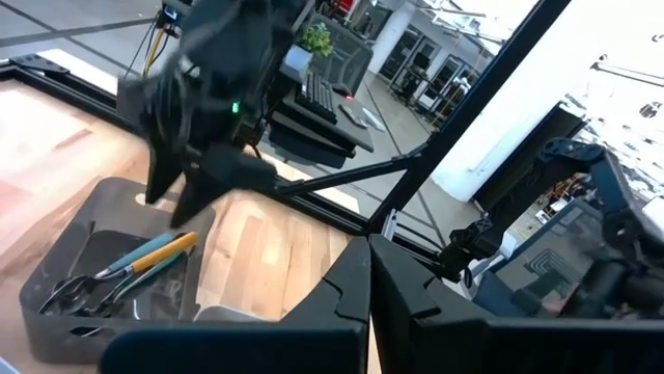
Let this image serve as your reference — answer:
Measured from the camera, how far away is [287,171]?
32.09 inches

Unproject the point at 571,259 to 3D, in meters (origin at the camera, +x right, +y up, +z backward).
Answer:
(1.231, -0.358, -1.736)

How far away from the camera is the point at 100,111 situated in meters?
0.609

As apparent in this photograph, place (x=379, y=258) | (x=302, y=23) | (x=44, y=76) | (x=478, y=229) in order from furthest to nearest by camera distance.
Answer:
1. (x=478, y=229)
2. (x=44, y=76)
3. (x=302, y=23)
4. (x=379, y=258)

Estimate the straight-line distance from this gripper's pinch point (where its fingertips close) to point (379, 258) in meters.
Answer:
0.023

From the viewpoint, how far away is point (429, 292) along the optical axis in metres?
0.068

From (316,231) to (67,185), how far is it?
1.394 ft

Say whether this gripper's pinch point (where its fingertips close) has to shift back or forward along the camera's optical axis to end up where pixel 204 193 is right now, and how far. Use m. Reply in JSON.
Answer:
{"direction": "forward", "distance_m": 0.209}

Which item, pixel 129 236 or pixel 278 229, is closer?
pixel 129 236

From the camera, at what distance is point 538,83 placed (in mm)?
4113

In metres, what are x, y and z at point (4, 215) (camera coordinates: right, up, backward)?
(-0.378, -0.029, -0.381)

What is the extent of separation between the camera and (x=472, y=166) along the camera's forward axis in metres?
4.633

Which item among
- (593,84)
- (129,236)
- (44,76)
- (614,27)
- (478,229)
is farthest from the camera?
(593,84)

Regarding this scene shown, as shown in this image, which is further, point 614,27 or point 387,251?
point 614,27

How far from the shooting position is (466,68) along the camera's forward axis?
498.0 centimetres

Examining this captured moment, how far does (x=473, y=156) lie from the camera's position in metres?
4.584

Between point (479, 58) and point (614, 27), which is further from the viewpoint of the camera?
point (479, 58)

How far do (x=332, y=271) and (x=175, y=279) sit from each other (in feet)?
1.390

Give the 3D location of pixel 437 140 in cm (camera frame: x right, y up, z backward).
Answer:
(20.2, 9.8, -66.2)

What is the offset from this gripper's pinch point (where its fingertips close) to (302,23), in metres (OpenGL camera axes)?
(-0.040, 0.174, -0.201)

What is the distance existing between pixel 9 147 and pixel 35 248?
187mm

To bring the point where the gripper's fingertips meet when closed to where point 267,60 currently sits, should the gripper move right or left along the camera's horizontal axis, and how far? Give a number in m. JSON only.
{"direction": "left", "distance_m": 0.063}

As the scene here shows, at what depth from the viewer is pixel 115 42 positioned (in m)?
2.930

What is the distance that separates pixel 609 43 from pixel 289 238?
504.6 cm

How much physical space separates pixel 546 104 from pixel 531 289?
10.792ft

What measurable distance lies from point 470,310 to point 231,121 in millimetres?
295

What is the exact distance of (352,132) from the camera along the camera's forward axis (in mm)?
1191
